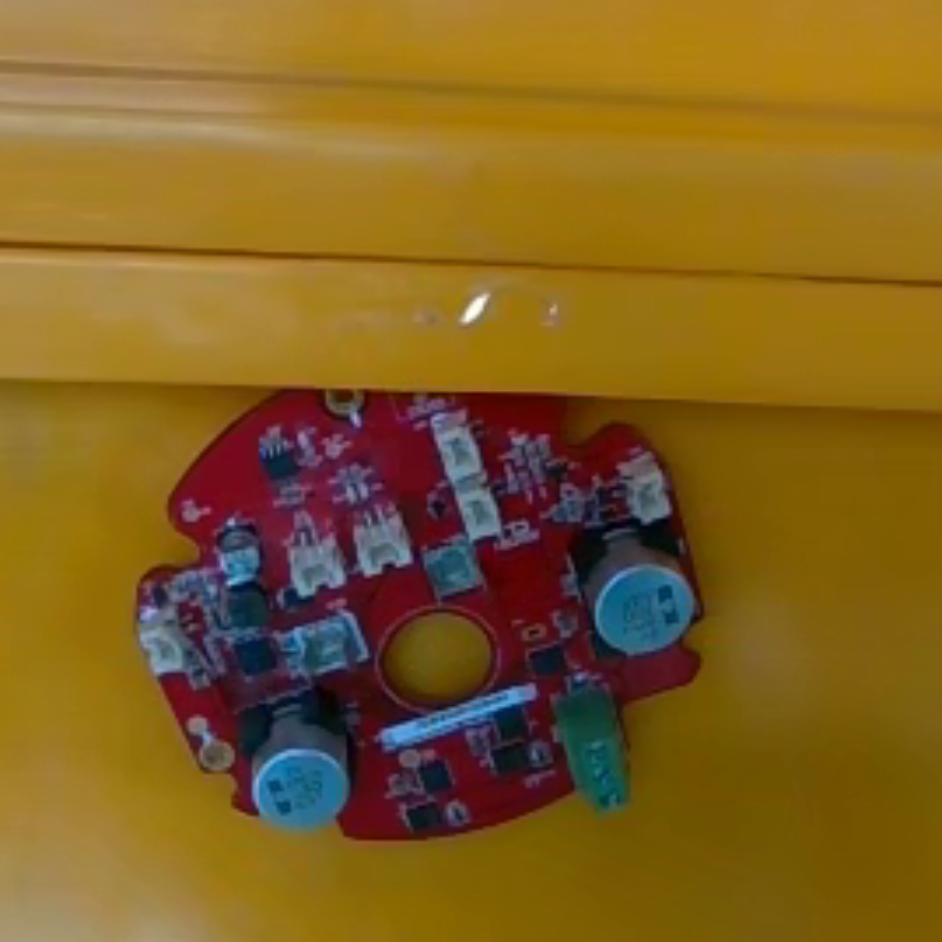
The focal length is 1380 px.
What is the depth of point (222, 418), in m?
0.225
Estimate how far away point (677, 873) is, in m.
0.260
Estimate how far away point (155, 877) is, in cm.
25.3
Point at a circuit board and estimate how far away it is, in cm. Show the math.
Pixel: (309, 544)
Edge pixels: (137, 608), (684, 624)
Span in pixels = sqrt((684 - 137)**2 + (624 - 608)**2) = 547 px
Physical span ~ 8.8 cm
Depth = focal length * physical span / span in pixels = 1380 * 8.8 / 547 = 22.2 cm
